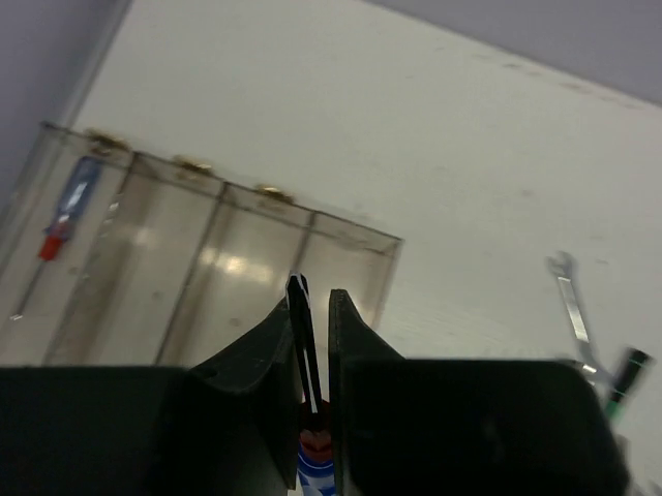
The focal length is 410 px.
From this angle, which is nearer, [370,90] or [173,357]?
[173,357]

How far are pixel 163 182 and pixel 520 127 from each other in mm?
354

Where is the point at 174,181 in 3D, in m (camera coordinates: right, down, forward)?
(-0.152, -0.069, 0.383)

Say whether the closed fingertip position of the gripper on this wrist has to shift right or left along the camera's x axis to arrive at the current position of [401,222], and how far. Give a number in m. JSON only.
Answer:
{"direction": "right", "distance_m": 0.071}

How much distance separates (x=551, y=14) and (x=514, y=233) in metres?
0.21

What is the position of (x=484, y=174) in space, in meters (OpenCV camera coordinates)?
(0.148, -0.078, 0.395)

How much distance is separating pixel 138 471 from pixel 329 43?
1.462 ft

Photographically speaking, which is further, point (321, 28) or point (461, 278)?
point (321, 28)

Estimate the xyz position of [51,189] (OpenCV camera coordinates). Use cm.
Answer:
(-27.4, -6.2, 38.7)

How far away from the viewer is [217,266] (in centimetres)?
37.5

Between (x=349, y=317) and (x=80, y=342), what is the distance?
0.35 metres

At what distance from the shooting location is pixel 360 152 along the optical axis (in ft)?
1.30

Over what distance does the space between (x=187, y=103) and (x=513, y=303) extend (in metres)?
0.37

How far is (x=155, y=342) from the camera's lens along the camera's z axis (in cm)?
36.3

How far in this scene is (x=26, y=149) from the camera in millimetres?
362

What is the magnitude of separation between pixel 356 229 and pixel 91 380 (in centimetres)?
35.3

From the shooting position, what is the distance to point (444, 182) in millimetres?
393

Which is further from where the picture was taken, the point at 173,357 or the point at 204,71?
the point at 204,71

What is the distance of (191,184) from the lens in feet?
1.26

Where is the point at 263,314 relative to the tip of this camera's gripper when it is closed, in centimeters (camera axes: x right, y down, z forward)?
(-5.8, 3.9, 22.0)

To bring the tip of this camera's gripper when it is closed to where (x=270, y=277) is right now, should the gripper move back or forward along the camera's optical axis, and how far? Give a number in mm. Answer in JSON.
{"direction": "forward", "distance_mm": 225}

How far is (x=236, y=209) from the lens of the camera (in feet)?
1.25

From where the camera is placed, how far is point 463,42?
414 mm

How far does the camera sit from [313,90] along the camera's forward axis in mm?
403

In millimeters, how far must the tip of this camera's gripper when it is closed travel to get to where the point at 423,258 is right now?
249
